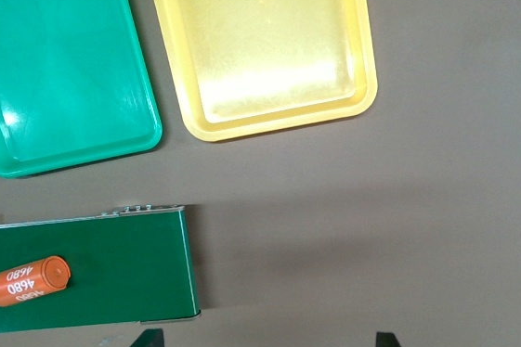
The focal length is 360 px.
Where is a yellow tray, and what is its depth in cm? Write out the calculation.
Location: (267, 57)
Opposite edges: (170, 65), (371, 38)
Size in the image = √((371 - 170)² + (65 - 38)²) = 203 px
Real size ≈ 26.3 cm
Distance = focal length · real size / size in the image = 360 · 26.3 / 203 = 46.6 cm
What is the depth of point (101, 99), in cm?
49.8
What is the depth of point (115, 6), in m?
0.472
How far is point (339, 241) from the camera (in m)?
0.542
